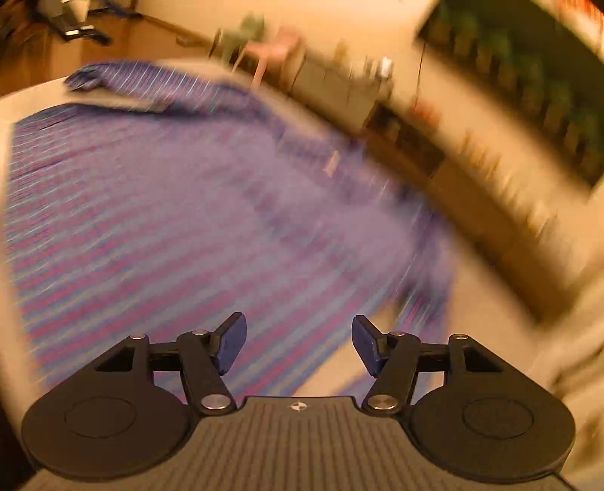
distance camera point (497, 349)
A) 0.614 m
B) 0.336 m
B
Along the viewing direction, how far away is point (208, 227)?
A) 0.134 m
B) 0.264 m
B
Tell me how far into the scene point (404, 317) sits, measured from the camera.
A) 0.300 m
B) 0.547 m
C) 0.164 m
A
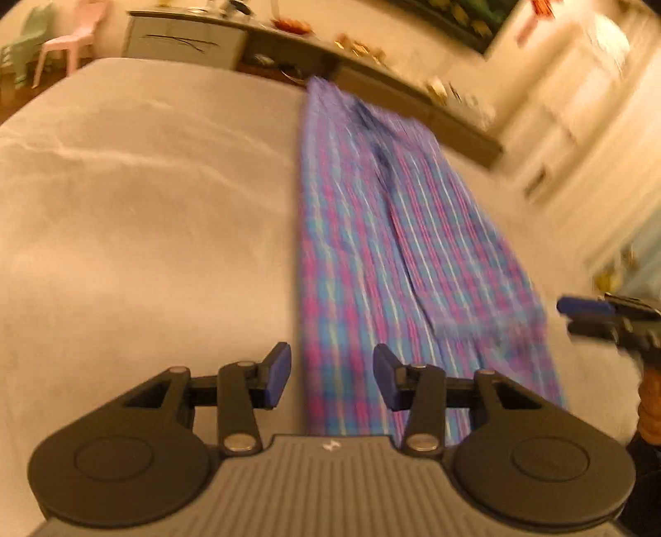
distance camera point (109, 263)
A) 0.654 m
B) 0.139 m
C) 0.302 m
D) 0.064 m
B
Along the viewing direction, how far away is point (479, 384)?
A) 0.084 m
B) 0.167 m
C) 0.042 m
A
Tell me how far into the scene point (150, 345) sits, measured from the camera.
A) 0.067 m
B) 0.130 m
B
